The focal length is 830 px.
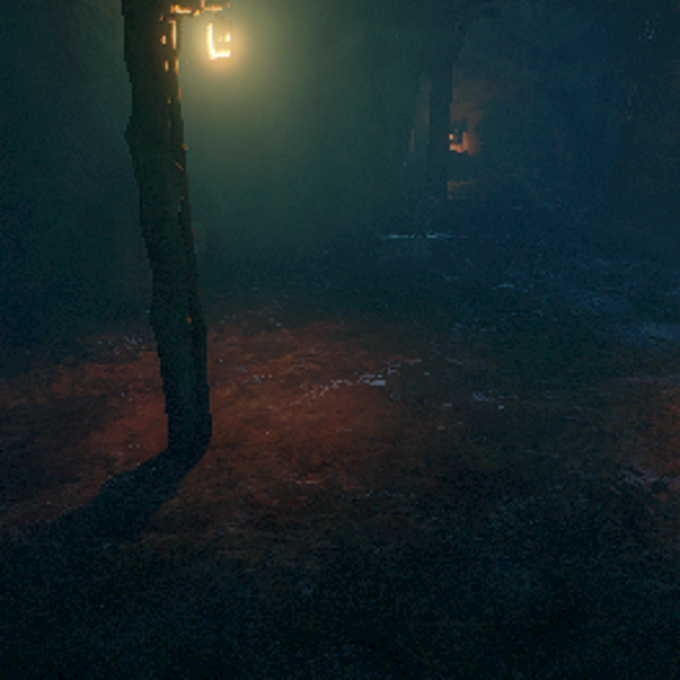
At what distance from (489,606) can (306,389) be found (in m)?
4.50

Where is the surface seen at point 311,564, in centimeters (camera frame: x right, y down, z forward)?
(-23, 191, 684)

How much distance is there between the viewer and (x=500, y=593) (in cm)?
641

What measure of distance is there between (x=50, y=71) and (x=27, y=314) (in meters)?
3.88

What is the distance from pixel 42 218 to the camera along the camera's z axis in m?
13.8

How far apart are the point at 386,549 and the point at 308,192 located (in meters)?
12.3

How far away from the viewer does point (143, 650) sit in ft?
18.7

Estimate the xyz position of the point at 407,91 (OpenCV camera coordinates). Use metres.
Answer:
(1.64, -5.44, 20.04)

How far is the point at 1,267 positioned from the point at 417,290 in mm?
6250

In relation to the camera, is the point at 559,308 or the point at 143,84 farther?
the point at 559,308

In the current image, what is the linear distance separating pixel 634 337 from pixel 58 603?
29.6 ft

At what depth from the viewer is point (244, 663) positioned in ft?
18.5

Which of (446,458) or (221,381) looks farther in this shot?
(221,381)

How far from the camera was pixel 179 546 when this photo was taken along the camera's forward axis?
7.03 meters

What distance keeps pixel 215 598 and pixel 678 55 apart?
13612mm

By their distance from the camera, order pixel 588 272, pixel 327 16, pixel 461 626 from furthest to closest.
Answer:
pixel 327 16
pixel 588 272
pixel 461 626

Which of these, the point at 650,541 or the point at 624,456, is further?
the point at 624,456

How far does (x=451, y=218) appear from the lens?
65.1 feet

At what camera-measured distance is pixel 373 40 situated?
1758cm

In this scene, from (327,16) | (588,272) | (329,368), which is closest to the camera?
(329,368)

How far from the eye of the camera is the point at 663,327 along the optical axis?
12.7m

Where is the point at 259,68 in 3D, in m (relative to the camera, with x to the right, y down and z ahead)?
(-1.24, -4.41, 15.28)

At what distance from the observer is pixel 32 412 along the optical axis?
32.1 ft
